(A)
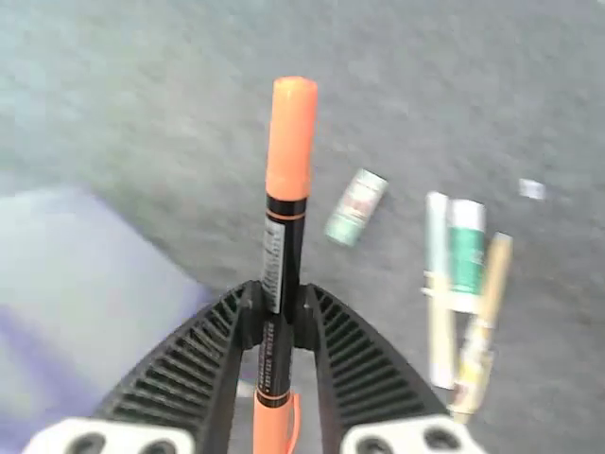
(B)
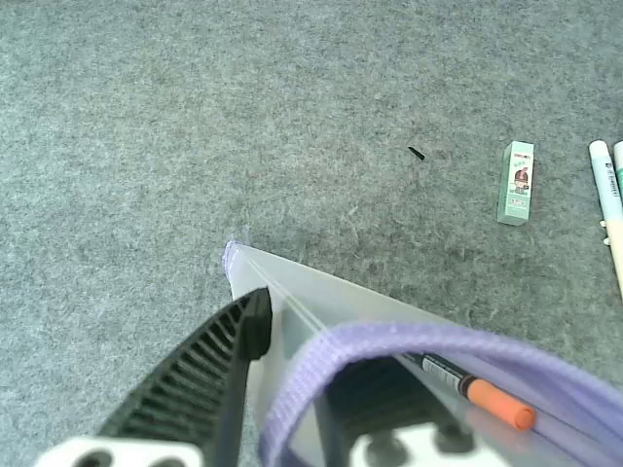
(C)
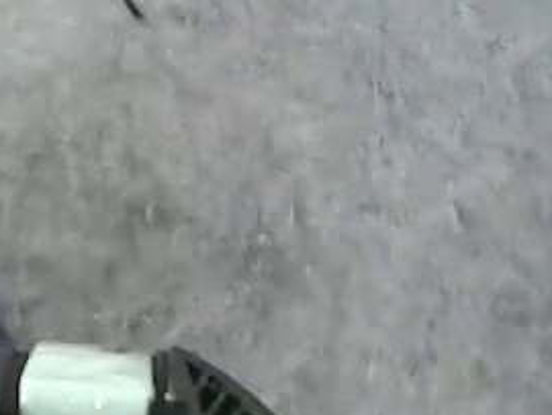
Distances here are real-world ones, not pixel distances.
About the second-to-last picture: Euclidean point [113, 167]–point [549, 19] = 295 millimeters
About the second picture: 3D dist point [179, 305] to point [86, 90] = 143 millimeters
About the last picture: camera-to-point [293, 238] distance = 335 millimeters
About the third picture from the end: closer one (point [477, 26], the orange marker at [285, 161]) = The orange marker at [285, 161]
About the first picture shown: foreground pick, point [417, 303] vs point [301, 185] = Point [301, 185]
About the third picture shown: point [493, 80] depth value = 343 millimeters
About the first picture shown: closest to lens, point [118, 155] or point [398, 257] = Point [398, 257]
